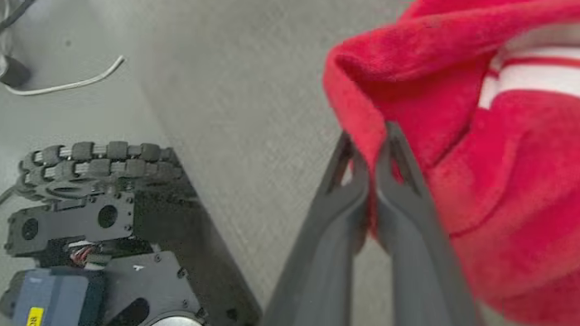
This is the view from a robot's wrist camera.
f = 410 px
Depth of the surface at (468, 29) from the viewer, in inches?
around 5.2 in
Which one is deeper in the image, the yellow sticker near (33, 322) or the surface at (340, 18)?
the yellow sticker near (33, 322)
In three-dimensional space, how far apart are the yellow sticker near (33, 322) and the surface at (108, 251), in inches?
around 3.7 in
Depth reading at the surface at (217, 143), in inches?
around 9.3 in
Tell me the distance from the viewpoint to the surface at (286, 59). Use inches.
around 8.6 in
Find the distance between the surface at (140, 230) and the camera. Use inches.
around 16.9 in
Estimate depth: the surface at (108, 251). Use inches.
around 18.2 in
